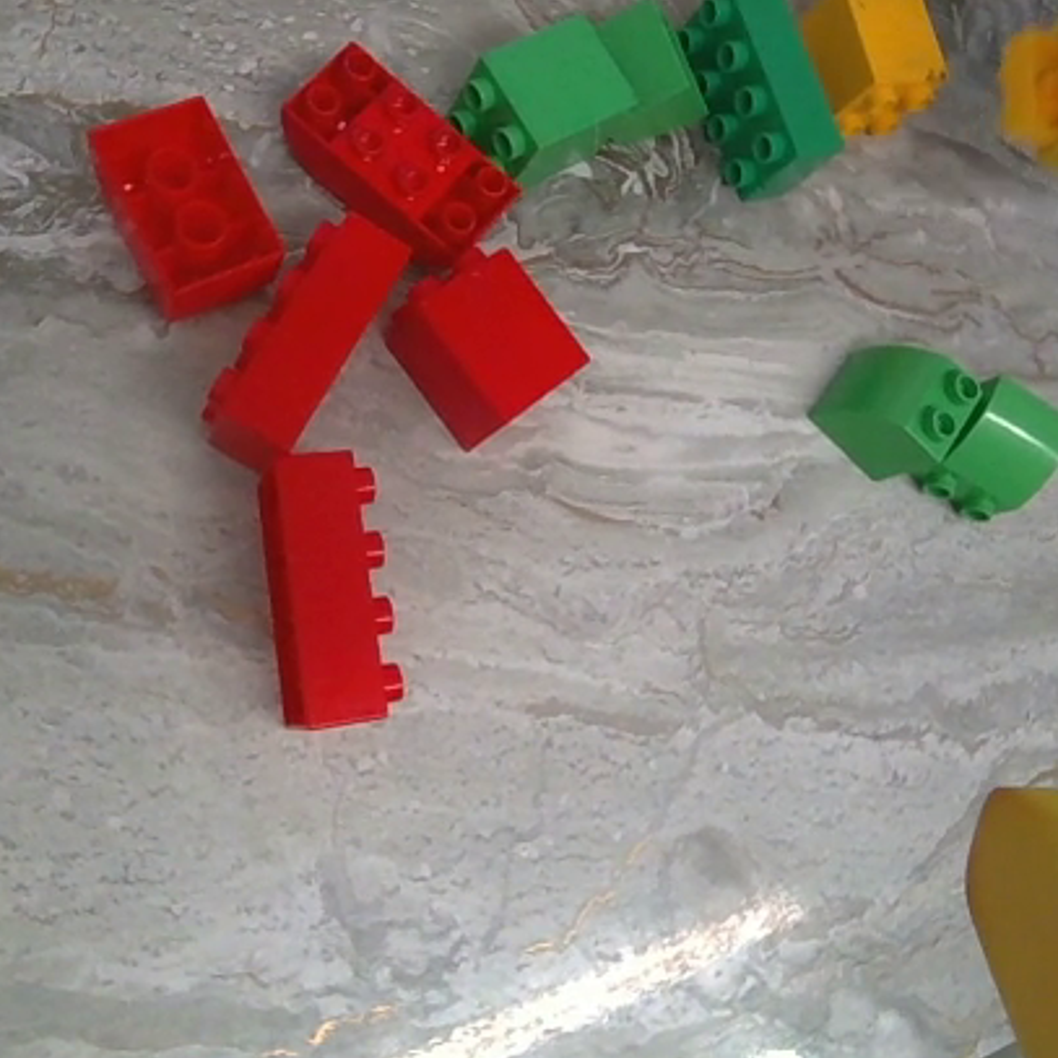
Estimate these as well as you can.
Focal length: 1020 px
Prompt: Grasp planning: width of the red block located at (201, 235), in inches?
Response: Around 1.3 in.

Prompt: Need depth of the green brick located at (773, 128) from the camera. I need it in inches.
Response: Around 12.3 in.

Prompt: Estimate how far from the lens the orange lego located at (872, 37) is. I need it in inches.
Response: Around 12.9 in.

Prompt: what is distance of the red block located at (201, 235) to the camera
I need it in inches.
Response: Around 10.2 in.

